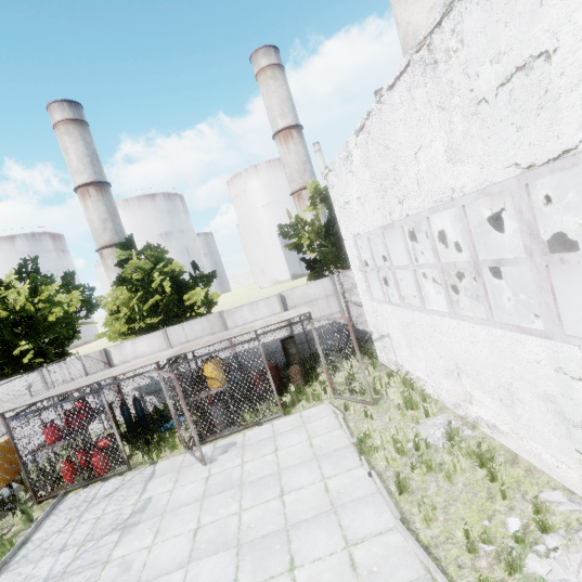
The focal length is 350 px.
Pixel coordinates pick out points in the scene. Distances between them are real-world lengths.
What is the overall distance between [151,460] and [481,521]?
10.2 metres

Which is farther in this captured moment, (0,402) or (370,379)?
(0,402)

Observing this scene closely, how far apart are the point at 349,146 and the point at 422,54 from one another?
4.46 meters

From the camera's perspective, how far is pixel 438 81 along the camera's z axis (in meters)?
5.81

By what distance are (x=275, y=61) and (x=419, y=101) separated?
6548 centimetres

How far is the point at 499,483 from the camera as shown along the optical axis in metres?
6.31

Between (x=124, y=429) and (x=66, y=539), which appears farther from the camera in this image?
(x=124, y=429)

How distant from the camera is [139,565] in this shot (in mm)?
7128

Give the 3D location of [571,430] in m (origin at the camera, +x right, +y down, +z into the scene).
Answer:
(4.33, 2.16, 5.32)

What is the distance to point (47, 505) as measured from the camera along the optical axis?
35.9 feet

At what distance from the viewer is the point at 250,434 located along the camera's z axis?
11440mm

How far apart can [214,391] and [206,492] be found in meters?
3.43

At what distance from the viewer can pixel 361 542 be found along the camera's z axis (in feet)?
19.7

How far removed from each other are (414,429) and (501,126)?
705 cm

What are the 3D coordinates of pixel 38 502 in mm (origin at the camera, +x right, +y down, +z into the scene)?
(-8150, 6825, 11248)

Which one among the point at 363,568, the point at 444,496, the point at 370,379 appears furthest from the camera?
the point at 370,379

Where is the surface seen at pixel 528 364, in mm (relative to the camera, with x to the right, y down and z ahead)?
(3994, 1241, 5802)

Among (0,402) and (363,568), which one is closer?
(363,568)

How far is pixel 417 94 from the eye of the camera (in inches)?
254

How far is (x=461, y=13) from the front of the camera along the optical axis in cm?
492

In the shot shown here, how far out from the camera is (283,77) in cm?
6120

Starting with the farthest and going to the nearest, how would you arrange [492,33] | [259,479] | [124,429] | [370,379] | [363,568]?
[124,429]
[370,379]
[259,479]
[363,568]
[492,33]

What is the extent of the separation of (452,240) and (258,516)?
1231 cm
